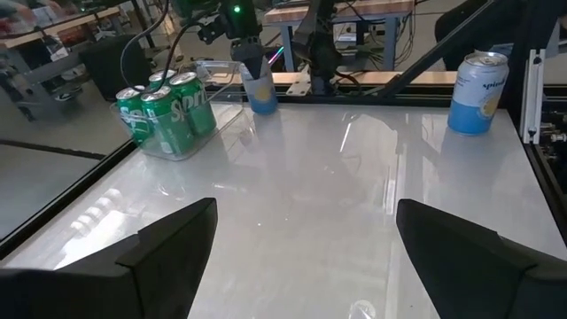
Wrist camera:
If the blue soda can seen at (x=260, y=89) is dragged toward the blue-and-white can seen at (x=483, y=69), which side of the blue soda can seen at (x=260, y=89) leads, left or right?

Right.

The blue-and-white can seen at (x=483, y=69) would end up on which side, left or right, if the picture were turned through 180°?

Left.

